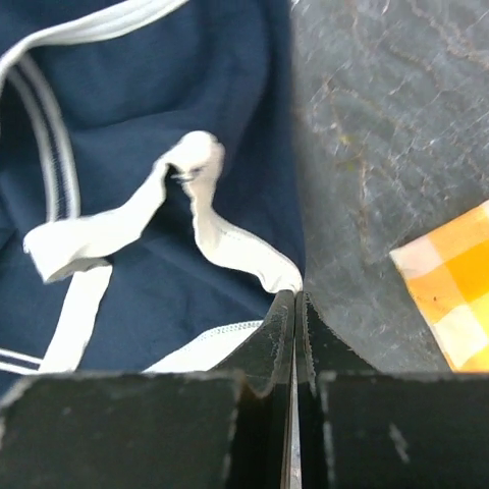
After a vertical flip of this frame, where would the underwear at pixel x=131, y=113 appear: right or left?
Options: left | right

left

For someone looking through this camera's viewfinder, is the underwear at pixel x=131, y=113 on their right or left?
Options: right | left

left

